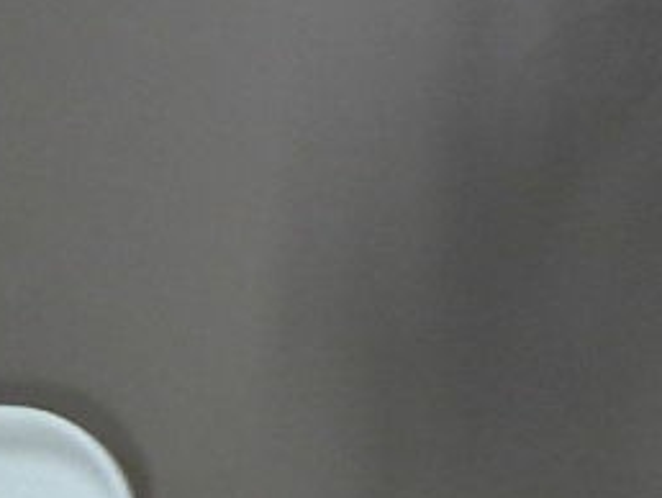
[INFO] camera range to the point at (658, 173): 31.0 cm
[INFO] farther from camera (the point at (570, 473) vs the point at (70, 96)): the point at (70, 96)
[INFO] est. distance the point at (98, 358) to the point at (162, 319): 2.0 cm
[INFO] depth reading for the point at (98, 358): 33.1 cm
[INFO] the point at (162, 319) depth (from camera): 33.0 cm
[INFO] the point at (632, 360) range from camera: 30.1 cm
[INFO] the point at (70, 96) → the point at (570, 473) length: 17.4 cm
[INFO] spatial distance the point at (632, 360) to the point at (658, 173): 5.1 cm
